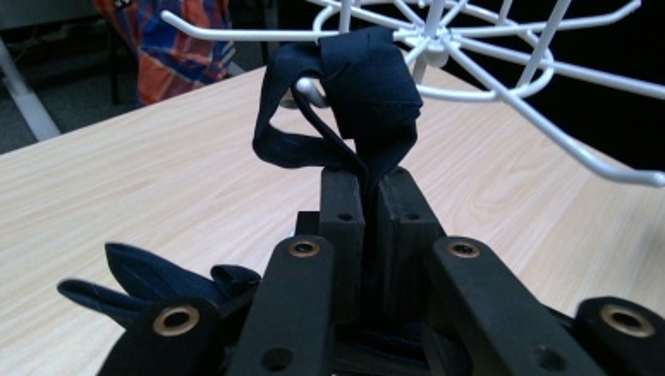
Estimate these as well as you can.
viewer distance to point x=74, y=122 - 54 in
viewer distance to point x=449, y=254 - 3 in
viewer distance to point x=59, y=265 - 11 in
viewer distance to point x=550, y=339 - 2 in
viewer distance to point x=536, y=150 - 18 in
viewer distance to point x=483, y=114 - 20 in
